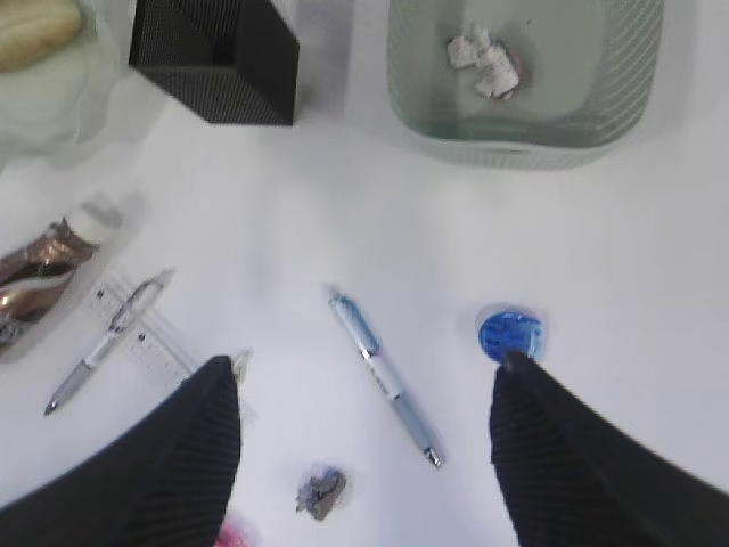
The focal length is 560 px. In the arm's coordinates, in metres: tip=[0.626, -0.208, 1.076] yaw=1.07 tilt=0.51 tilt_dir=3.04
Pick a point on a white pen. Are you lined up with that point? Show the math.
White pen: pixel (345, 308)
Where the gripper would land: (437, 303)
Offset right in the picture ≈ -0.067 m
Offset up in the picture ≈ -0.003 m
Picture right, in the arm's axes = (cos(yaw), sin(yaw)) = (cos(1.07), sin(1.07)) = (0.480, 0.877)
Picture up, in the arm's axes = (-sin(yaw), cos(yaw)) = (-0.877, 0.480)
Move = offset right · picture right + offset up · picture up = -0.067 · (0.480, 0.877) + (-0.003) · (-0.877, 0.480) = (-0.030, -0.060) m
Target = tip + move = (0.626, -0.208) + (-0.030, -0.060) = (0.596, -0.268) m
Distance to move = √((-0.030)² + (-0.060)²) = 0.067 m
Lined up (within 0.02 m)? 0.067 ≥ 0.02, so no
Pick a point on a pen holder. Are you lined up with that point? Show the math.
Pen holder: pixel (231, 71)
Where the gripper would land: (437, 303)
Offset right in the picture ≈ -0.119 m
Offset up in the picture ≈ 0.144 m
Picture right, in the arm's axes = (cos(yaw), sin(yaw)) = (cos(1.07), sin(1.07)) = (0.480, 0.877)
Picture up, in the arm's axes = (-sin(yaw), cos(yaw)) = (-0.877, 0.480)
Move = offset right · picture right + offset up · picture up = -0.119 · (0.480, 0.877) + 0.144 · (-0.877, 0.480) = (-0.183, -0.035) m
Target = tip + move = (0.626, -0.208) + (-0.183, -0.035) = (0.443, -0.243) m
Distance to move = √((-0.183)² + (-0.035)²) = 0.186 m
Lined up (within 0.02 m)? 0.186 ≥ 0.02, so no
